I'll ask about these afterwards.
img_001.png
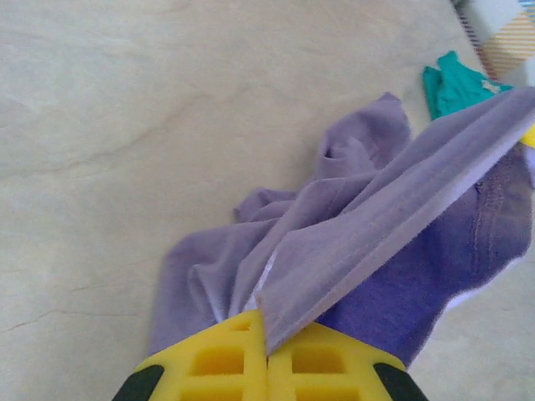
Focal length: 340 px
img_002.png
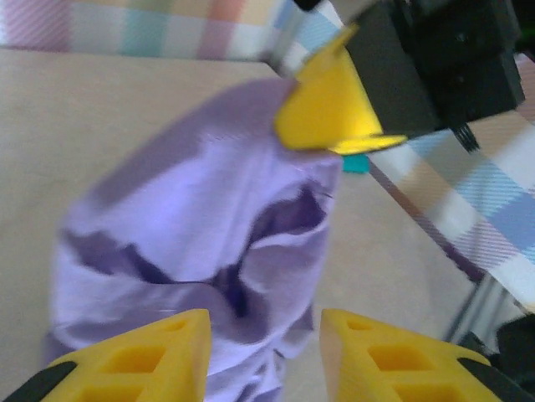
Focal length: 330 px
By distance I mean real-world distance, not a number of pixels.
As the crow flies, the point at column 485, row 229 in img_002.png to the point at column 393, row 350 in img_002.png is 737mm.
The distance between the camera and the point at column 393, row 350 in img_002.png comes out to 71mm.
